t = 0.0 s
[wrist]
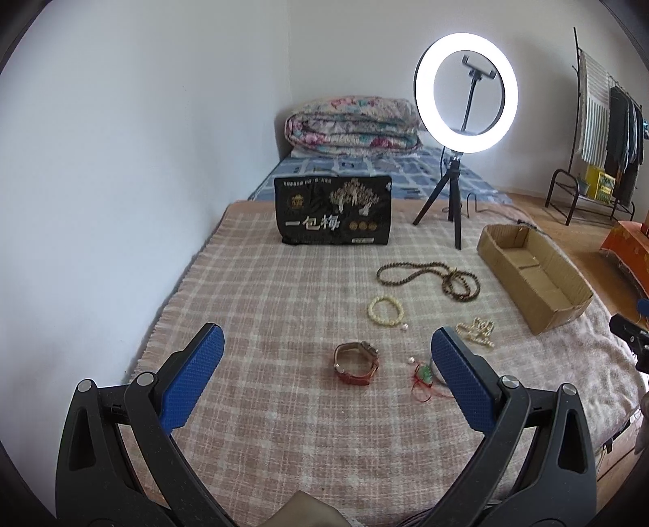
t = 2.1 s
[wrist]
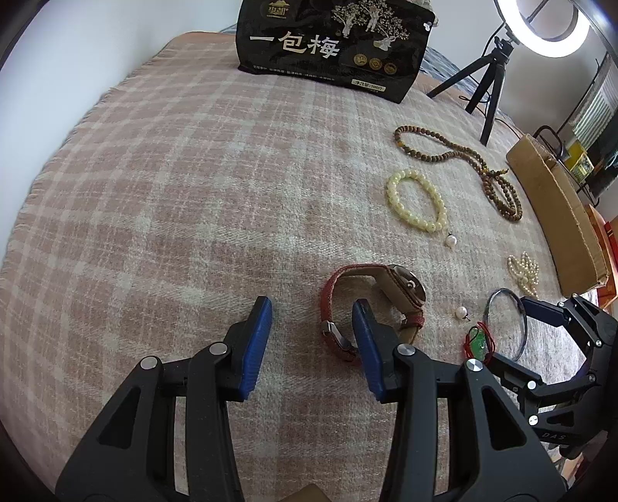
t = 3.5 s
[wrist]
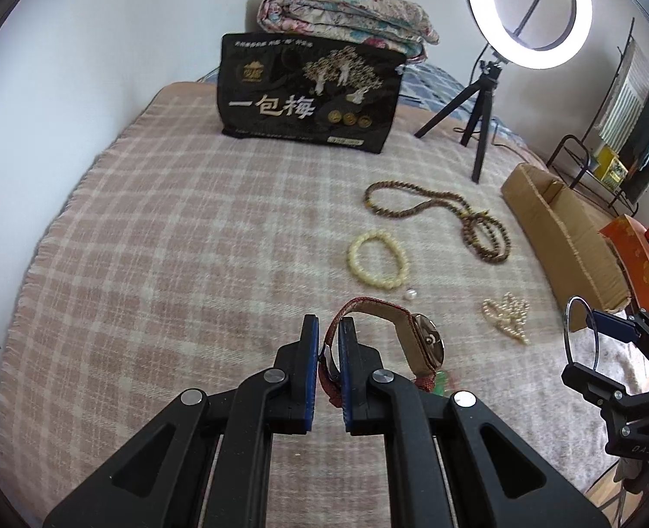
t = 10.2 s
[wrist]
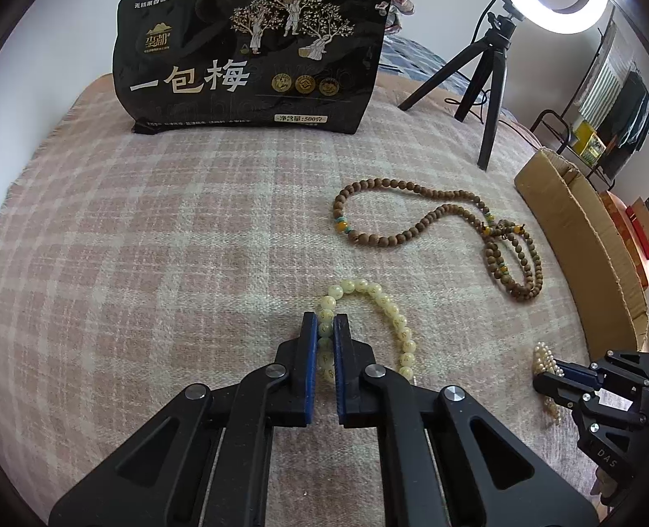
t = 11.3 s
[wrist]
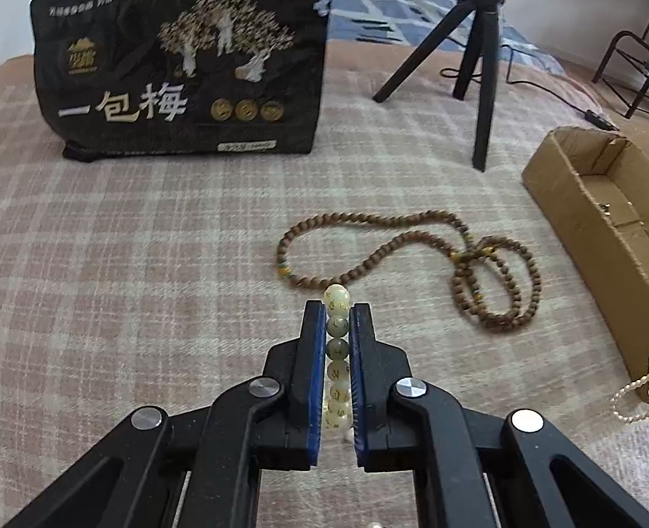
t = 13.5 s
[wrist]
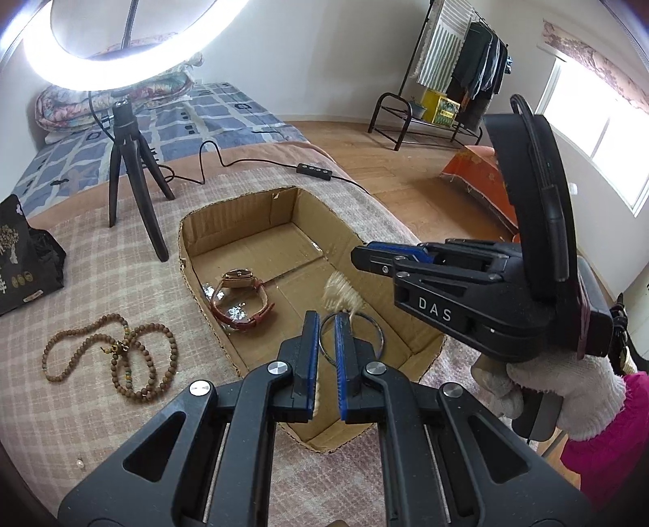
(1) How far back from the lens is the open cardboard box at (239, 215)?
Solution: 0.293 m
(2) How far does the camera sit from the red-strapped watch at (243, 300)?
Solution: 0.254 m
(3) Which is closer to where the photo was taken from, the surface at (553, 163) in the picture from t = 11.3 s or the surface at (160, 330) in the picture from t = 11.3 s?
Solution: the surface at (160, 330) in the picture from t = 11.3 s
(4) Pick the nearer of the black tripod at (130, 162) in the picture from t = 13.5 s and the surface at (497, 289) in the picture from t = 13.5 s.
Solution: the surface at (497, 289) in the picture from t = 13.5 s
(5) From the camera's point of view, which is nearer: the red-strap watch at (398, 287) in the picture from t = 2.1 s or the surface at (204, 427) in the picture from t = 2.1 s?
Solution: the surface at (204, 427) in the picture from t = 2.1 s
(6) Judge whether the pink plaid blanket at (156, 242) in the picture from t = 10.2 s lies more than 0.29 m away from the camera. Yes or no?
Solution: no
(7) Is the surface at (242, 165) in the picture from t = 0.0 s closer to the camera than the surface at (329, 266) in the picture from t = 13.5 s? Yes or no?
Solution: no
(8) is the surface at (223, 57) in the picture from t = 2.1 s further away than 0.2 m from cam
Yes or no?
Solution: yes
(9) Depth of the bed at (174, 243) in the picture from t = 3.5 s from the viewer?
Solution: 0.215 m
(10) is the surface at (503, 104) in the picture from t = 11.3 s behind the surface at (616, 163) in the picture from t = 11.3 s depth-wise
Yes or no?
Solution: yes
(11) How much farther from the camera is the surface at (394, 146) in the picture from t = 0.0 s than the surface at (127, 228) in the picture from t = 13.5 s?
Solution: 0.911 m
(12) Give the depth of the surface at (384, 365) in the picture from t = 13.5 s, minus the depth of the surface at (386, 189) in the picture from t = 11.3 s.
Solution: -0.223 m
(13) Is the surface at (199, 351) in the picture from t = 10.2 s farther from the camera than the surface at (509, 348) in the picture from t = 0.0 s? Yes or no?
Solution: no
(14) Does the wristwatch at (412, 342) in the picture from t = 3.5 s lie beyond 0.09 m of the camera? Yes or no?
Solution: yes
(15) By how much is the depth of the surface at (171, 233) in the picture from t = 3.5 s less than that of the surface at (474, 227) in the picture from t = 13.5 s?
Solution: 0.970 m
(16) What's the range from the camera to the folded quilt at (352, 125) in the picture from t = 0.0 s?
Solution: 1.144 m
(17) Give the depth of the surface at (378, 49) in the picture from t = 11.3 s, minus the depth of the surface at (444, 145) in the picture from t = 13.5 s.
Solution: -1.748 m
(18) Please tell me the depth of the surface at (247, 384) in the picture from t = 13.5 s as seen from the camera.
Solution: 0.070 m
